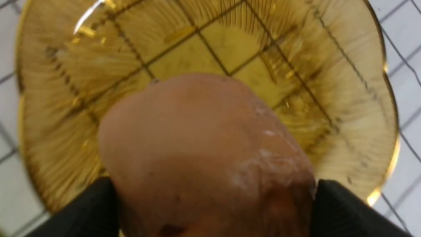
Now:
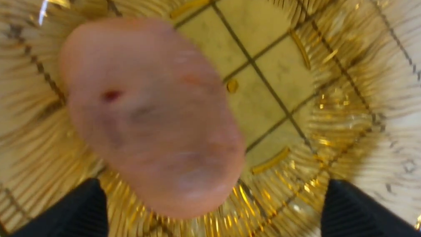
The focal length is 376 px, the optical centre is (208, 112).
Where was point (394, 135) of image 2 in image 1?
[349, 136]
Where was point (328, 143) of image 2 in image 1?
hidden
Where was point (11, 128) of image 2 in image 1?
[48, 122]
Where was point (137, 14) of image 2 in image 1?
[139, 40]
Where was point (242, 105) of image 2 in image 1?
hidden
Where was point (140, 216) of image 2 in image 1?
hidden
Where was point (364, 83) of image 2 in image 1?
[321, 94]
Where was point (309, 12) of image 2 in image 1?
[274, 38]
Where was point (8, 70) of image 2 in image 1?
[46, 80]
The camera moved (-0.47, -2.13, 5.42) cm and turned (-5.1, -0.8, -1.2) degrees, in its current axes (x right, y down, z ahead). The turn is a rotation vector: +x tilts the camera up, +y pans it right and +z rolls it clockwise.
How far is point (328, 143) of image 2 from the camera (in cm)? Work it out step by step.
Match in image 1: hidden, so can't triangulate
Estimated depth ≈ 23.0 cm
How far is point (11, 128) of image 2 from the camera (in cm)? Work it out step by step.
Match in image 1: (48, 122)
Lens distortion: small
Without the rotation = (48, 122) rotated by (5.1, 0.8, 1.2) degrees = (54, 85)
Disparity in x = 54 - 11 = 43 px
Pixels from centre = 54 - 208 = -154 px
Depth = (focal length · move right - pixels from centre · move ahead) / disparity = (376 · (-0.47) - (-154) · 5.42) / 43 = (-176.72 - (-834.68)) / 43 = 657.96 / 43 = 15.3 cm
